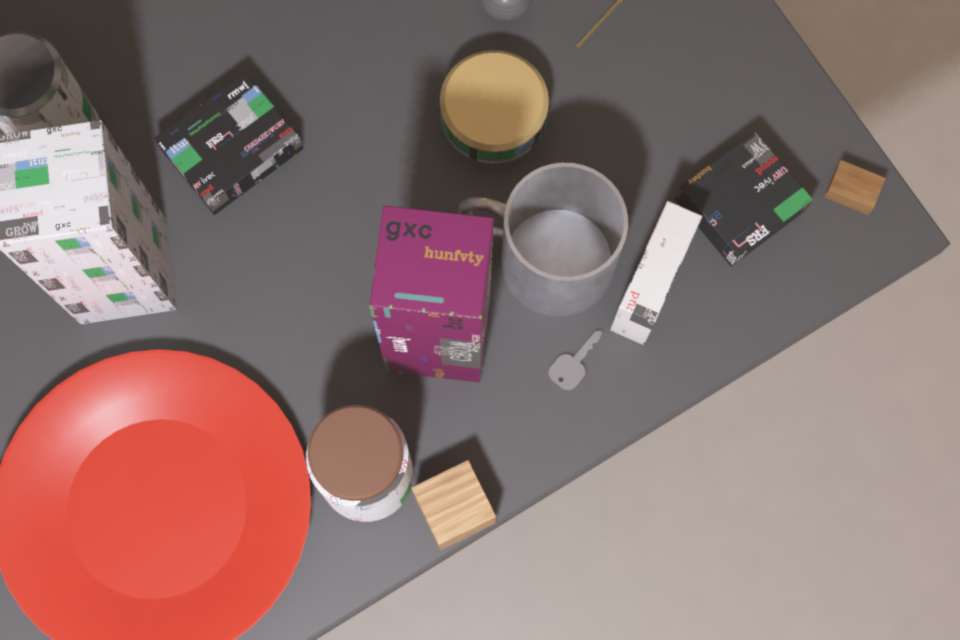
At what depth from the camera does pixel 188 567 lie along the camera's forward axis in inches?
41.55

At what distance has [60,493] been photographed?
1066 mm

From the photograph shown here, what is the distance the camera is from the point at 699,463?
188.2cm

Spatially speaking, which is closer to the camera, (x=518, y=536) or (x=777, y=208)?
(x=777, y=208)

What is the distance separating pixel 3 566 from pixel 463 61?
1.683 feet

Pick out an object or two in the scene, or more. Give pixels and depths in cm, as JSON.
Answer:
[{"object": "key", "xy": [572, 366], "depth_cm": 109.5}, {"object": "box", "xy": [229, 143], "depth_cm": 111.1}]

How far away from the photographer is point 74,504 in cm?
106.6

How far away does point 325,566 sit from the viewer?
1.060 metres

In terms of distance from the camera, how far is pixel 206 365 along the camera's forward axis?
1076 millimetres

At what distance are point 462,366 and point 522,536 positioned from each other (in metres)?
0.851

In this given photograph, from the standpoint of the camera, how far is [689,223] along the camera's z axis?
3.459 ft

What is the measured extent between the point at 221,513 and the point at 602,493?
884 millimetres

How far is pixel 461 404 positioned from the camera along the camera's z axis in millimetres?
1091

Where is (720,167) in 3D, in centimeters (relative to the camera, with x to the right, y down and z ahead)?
(18.6, -11.8, 110.8)

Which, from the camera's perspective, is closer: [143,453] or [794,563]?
[143,453]

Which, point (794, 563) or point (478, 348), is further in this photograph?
point (794, 563)

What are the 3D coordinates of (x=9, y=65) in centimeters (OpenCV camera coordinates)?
(-33.7, -18.2, 102.6)

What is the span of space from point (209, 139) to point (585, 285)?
318 millimetres
